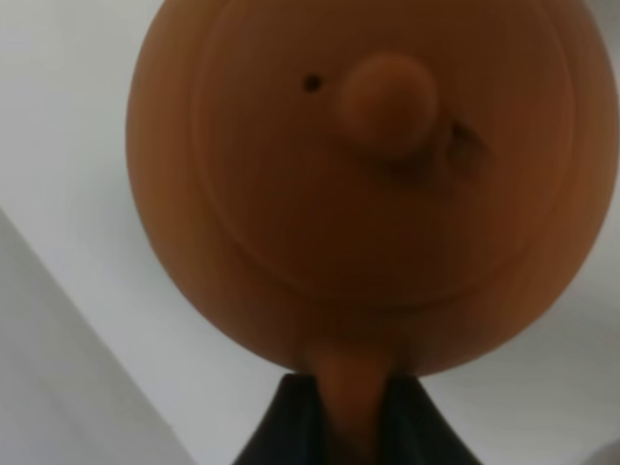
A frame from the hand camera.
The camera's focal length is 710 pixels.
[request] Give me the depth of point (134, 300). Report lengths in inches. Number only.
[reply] 11.8
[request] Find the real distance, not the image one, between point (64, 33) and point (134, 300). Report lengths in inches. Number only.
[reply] 4.3
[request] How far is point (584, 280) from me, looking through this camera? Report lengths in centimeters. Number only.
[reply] 19.3
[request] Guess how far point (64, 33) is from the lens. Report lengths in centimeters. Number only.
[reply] 25.0
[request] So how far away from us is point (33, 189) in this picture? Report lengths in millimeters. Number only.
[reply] 300
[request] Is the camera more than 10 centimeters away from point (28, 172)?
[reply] Yes.
